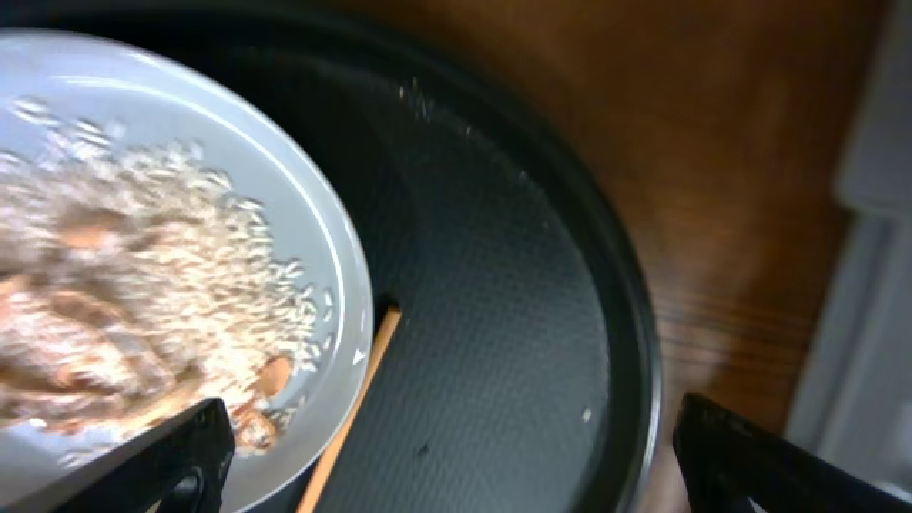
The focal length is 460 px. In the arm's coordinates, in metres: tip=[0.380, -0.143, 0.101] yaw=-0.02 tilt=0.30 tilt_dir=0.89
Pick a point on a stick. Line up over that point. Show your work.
Stick: pixel (394, 314)
Going straight down, the gripper lands at: (407, 279)
Offset right in the picture: about -0.006 m
Offset up in the picture: about -0.015 m
Picture right, in the arm's axes = (cos(yaw), sin(yaw)) = (cos(-0.02), sin(-0.02)) = (1.000, -0.020)
Picture up, in the arm's axes = (-sin(yaw), cos(yaw)) = (0.020, 1.000)
Move = offset right * picture right + offset up * picture up = -0.006 * (1.000, -0.020) + (-0.015) * (0.020, 1.000) = (-0.006, -0.015) m
New position = tip + move = (0.380, -0.143) + (-0.006, -0.015) = (0.374, -0.158) m
Length of the move = sqrt((-0.006)^2 + (-0.015)^2) = 0.016 m
Lined up before moving (within 0.02 m)? 0.016 < 0.02, so yes
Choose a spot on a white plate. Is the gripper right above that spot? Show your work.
White plate: pixel (103, 83)
Going straight down, the gripper lands at: (407, 279)
Offset right in the picture: about -0.104 m
Offset up in the picture: about 0.076 m
Picture right, in the arm's axes = (cos(yaw), sin(yaw)) = (cos(-0.02), sin(-0.02)) = (1.000, -0.020)
Picture up, in the arm's axes = (-sin(yaw), cos(yaw)) = (0.020, 1.000)
Move = offset right * picture right + offset up * picture up = -0.104 * (1.000, -0.020) + 0.076 * (0.020, 1.000) = (-0.102, 0.078) m
New position = tip + move = (0.380, -0.143) + (-0.102, 0.078) = (0.278, -0.065) m
Length of the move = sqrt((-0.102)^2 + 0.078^2) = 0.128 m
Lined up (within 0.02 m)? 0.128 >= 0.02, so no
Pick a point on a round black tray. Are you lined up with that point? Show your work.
Round black tray: pixel (508, 419)
Going straight down, the gripper lands at: (407, 279)
Offset right in the picture: about 0.048 m
Offset up in the picture: about -0.074 m
Picture right, in the arm's axes = (cos(yaw), sin(yaw)) = (cos(-0.02), sin(-0.02)) = (1.000, -0.020)
Picture up, in the arm's axes = (-sin(yaw), cos(yaw)) = (0.020, 1.000)
Move = offset right * picture right + offset up * picture up = 0.048 * (1.000, -0.020) + (-0.074) * (0.020, 1.000) = (0.047, -0.075) m
New position = tip + move = (0.380, -0.143) + (0.047, -0.075) = (0.427, -0.218) m
Length of the move = sqrt(0.047^2 + (-0.075)^2) = 0.089 m
Lined up (within 0.02 m)? 0.089 >= 0.02, so no
